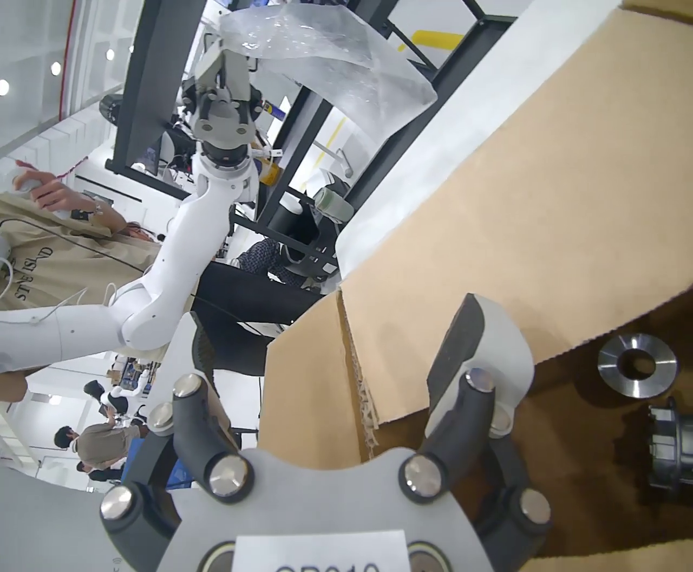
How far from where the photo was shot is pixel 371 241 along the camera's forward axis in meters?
0.499

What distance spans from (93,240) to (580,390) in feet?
3.233

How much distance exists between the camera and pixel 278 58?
204mm

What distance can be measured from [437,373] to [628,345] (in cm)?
16.4

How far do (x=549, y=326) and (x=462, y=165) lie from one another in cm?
10.7

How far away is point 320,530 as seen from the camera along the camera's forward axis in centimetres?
5.1

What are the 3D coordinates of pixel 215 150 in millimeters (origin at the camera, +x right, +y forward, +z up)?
(-164, 338, 192)

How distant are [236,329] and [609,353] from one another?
81.7cm

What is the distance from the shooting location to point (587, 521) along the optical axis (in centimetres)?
16.7

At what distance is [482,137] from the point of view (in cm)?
35.4

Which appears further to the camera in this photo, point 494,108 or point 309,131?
point 309,131

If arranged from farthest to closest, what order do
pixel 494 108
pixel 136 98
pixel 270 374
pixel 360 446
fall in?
pixel 136 98, pixel 494 108, pixel 270 374, pixel 360 446

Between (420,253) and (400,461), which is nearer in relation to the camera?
(400,461)

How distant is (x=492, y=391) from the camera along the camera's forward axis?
0.073 m

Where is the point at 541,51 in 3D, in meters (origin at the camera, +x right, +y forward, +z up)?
(0.268, 0.304, 0.326)

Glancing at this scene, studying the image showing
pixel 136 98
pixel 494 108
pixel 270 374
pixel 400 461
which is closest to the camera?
pixel 400 461

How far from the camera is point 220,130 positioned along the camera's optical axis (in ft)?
0.995

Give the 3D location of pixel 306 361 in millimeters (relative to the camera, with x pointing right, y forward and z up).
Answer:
(-28, 231, -59)

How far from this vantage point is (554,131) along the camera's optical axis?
0.367ft

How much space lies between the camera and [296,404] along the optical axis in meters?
0.221

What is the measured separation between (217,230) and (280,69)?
284 millimetres

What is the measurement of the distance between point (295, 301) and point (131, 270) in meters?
0.476

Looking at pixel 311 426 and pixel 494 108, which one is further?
pixel 494 108
